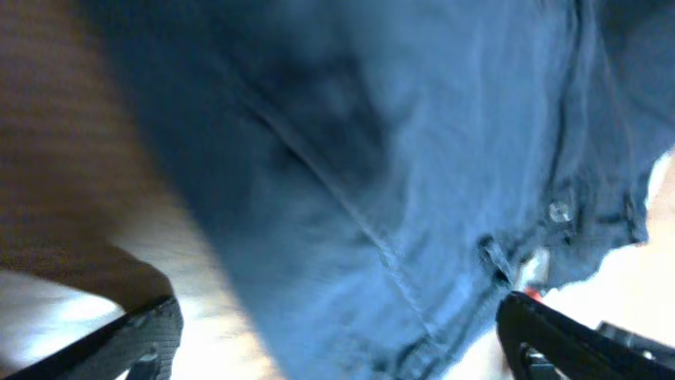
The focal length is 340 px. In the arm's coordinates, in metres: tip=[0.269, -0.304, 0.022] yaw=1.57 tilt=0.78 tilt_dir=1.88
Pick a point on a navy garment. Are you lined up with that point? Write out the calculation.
Navy garment: pixel (381, 133)
Spot straight below the gripper: (271, 270)
Offset right in the picture ≈ 0.054 m
Offset up in the picture ≈ 0.045 m
Picture right, in the arm's axes = (cos(yaw), sin(yaw)) = (cos(1.57), sin(1.57)) = (0.001, 1.000)
Picture up, in the arm's axes = (-sin(yaw), cos(yaw)) = (-1.000, 0.001)
Move = offset right × picture right + offset up × picture up = 0.054 × (0.001, 1.000) + 0.045 × (-1.000, 0.001) = (-0.045, 0.054) m
Goal = tip + move = (0.269, -0.304) + (-0.045, 0.054) = (0.224, -0.250) m
Distance to move = √((-0.045)² + 0.054²) = 0.070 m
Lined up (within 0.02 m)? 0.070 ≥ 0.02, so no
